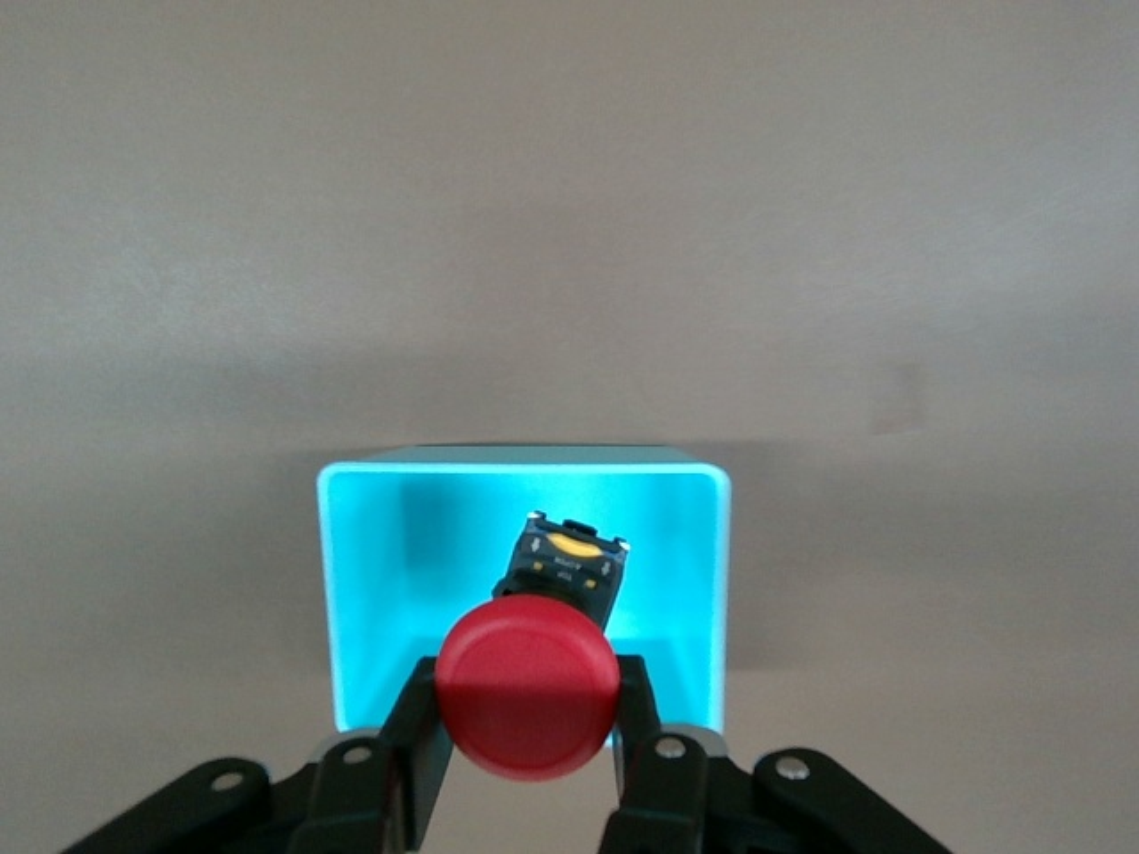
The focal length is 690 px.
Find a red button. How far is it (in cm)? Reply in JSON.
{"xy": [527, 676], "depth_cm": 13.6}
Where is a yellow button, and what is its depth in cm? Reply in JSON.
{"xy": [582, 550], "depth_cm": 17.4}
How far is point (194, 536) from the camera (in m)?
0.320
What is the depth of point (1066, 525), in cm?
30.8
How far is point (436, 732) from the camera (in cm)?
14.6
